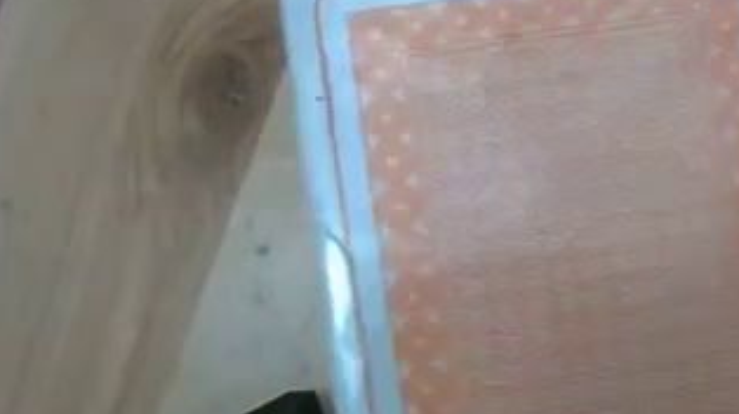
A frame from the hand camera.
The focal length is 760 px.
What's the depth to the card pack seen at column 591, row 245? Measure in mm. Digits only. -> 93
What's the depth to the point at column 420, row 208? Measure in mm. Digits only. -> 97
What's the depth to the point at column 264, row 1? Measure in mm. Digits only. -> 123
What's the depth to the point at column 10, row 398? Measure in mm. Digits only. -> 118
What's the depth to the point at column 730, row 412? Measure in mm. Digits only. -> 86
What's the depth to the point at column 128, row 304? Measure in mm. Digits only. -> 118
